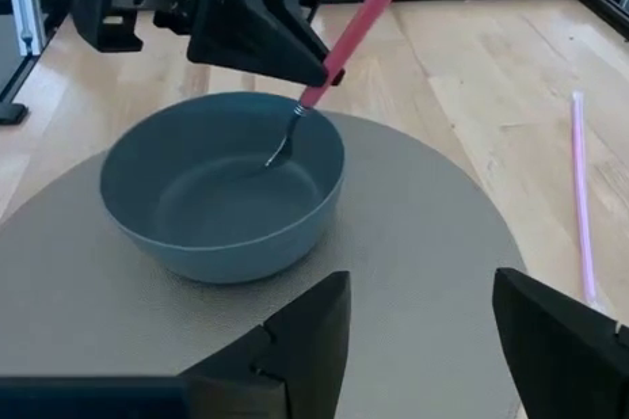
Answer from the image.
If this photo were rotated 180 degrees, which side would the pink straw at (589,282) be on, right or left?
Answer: Left
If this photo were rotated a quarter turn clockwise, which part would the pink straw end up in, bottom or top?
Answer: Bottom
